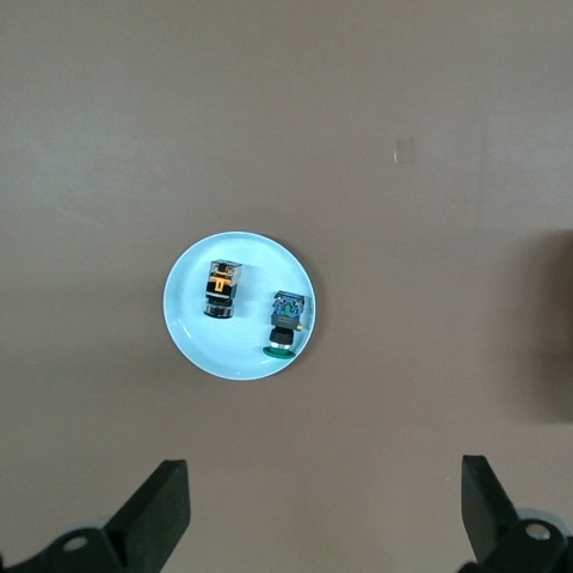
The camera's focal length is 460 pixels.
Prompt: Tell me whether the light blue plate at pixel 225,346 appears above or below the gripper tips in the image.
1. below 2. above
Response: 2. above

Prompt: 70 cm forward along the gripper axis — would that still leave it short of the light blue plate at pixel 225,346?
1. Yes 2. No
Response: 2. No

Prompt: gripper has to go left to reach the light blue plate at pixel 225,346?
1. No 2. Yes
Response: 2. Yes

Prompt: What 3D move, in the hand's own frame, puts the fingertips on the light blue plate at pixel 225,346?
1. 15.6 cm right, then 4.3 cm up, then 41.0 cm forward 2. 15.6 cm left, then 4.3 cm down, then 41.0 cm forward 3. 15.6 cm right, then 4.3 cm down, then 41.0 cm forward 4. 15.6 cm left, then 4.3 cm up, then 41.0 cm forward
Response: 2. 15.6 cm left, then 4.3 cm down, then 41.0 cm forward

